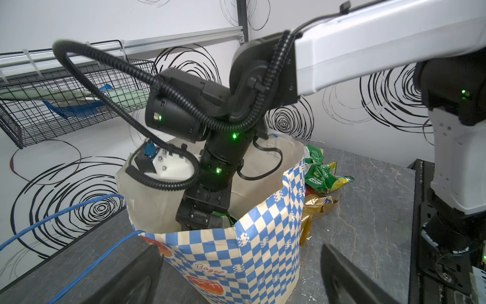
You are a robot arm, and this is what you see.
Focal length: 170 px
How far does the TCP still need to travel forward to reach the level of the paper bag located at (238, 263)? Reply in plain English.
Approx. 4.9 centimetres.
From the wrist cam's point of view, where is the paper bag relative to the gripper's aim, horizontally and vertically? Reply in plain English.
Adjust 0.1 centimetres to the left and 8.5 centimetres down.
